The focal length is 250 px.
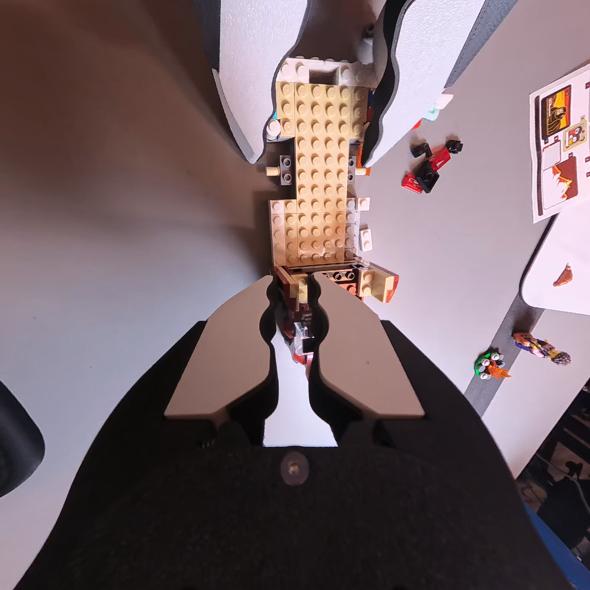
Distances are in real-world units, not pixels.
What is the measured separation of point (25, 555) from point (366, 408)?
366 mm

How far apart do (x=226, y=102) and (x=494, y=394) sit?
0.379m

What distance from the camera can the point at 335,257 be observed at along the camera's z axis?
6.50 inches

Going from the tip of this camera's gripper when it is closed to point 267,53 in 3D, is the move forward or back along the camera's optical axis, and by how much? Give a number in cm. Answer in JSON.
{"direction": "back", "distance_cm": 5.4}

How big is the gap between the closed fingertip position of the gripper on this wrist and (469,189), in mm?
162

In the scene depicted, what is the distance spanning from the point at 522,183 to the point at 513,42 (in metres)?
0.093

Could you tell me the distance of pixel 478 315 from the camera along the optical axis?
24.1 centimetres

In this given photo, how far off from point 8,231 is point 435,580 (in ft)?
0.733

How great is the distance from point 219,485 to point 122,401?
38 millimetres

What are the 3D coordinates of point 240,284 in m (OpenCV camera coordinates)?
(-0.040, -0.008, 0.179)

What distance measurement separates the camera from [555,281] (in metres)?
0.242

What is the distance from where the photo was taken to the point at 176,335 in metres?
0.182

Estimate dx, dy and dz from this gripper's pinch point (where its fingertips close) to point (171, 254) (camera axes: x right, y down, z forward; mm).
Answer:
(-80, -18, 18)

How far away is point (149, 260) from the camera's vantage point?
0.161 meters

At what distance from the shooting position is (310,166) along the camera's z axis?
0.144 m

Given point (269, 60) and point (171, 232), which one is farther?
point (171, 232)

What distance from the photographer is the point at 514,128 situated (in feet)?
0.598

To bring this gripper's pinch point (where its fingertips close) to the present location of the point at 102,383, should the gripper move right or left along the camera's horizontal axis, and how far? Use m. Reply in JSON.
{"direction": "left", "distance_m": 0.142}

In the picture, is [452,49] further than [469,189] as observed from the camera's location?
No

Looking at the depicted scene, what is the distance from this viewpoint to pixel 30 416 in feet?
0.588

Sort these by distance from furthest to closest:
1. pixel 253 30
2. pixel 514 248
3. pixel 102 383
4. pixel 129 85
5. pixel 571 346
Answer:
pixel 571 346 → pixel 514 248 → pixel 102 383 → pixel 129 85 → pixel 253 30

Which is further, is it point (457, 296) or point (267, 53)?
point (457, 296)

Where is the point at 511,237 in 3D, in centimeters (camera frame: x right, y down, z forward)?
(18.9, -5.0, 21.6)

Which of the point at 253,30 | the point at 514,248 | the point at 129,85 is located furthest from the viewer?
the point at 514,248

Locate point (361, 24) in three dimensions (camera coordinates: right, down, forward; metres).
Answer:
(0.038, -0.154, 0.141)

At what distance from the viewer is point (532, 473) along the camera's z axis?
4.962ft

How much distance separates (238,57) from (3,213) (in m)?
0.153
